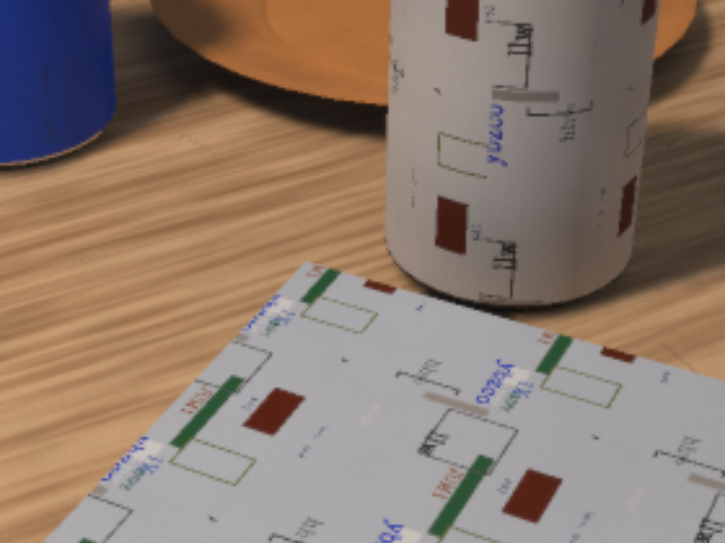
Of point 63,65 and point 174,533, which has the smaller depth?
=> point 174,533
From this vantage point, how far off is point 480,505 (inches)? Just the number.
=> 14
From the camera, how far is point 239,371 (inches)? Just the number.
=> 15
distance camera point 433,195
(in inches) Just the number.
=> 17
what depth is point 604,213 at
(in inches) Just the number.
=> 17
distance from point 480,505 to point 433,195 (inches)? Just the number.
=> 4
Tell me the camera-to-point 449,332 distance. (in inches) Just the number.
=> 16
